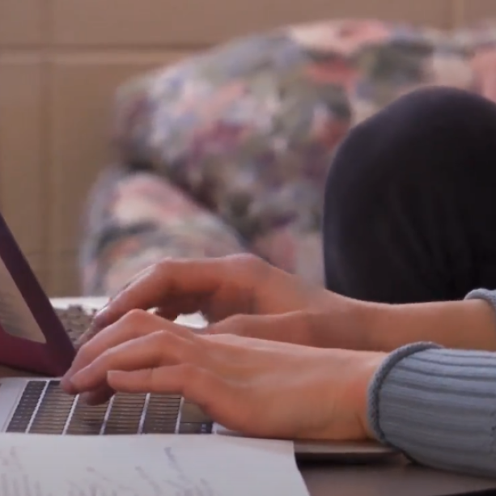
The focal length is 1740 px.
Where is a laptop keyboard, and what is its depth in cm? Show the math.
Position in the image: (106, 415)
Opposite edges: (14, 409), (211, 421)
Apparent size = √((211 − 14)² + (421 − 409)²) = 197 px
True size ≈ 10.4 cm
Depth = focal length × true size / apparent size = 1740 × 10.4 / 197 = 91.9 cm
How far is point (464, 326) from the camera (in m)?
0.966
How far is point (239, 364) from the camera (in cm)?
89.0
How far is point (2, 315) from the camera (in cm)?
98.8
